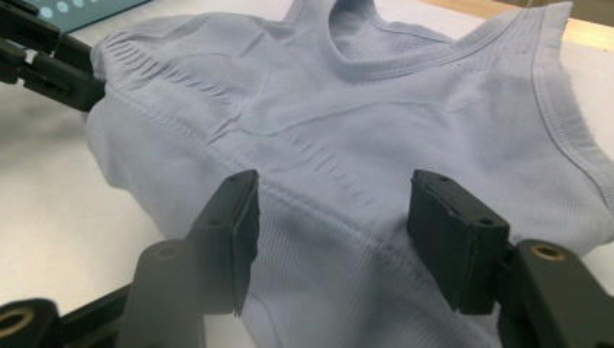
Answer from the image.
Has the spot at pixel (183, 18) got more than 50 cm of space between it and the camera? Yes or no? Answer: no
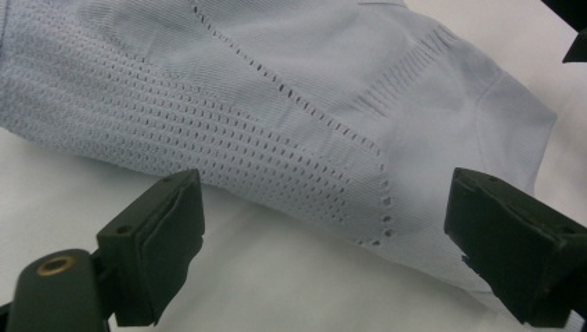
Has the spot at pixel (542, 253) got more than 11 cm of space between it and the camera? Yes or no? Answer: no
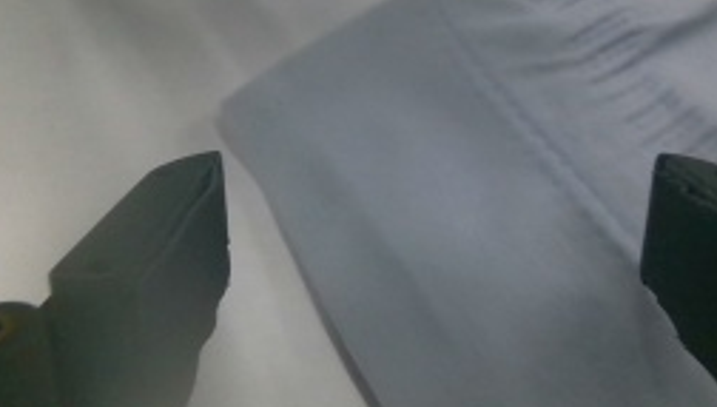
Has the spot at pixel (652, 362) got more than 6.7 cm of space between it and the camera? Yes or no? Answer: yes
